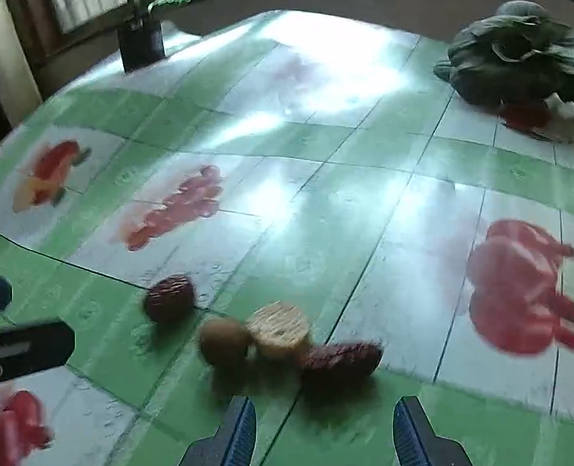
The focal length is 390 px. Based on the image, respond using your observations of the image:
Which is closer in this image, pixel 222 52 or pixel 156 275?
pixel 156 275

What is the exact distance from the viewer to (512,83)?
0.953 ft

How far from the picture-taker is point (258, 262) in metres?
0.201

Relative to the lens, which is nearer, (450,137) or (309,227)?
(309,227)

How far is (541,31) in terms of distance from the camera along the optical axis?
27.5 cm

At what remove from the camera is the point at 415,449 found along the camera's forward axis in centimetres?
8.1

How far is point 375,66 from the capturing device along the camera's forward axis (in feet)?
1.285

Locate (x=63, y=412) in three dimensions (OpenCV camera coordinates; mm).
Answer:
(-113, 81, 152)

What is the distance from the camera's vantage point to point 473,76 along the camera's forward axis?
308 millimetres

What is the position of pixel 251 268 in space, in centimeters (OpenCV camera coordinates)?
(-1.8, 1.8, 19.9)

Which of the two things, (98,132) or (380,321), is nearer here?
(380,321)

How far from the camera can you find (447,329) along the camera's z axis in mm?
149

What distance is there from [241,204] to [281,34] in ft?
0.971

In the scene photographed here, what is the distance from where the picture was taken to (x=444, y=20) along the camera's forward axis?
94.7 cm

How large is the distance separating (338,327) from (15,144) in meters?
0.454

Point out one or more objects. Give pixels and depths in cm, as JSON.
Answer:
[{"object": "dark green leafy vegetable", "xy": [529, 53], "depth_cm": 26.4}, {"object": "brown round fruit", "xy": [224, 341], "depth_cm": 14.5}, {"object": "dark cylindrical pot", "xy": [141, 46], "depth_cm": 43.8}]

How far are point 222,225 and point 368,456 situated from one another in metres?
0.157

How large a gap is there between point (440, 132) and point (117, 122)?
0.988 feet
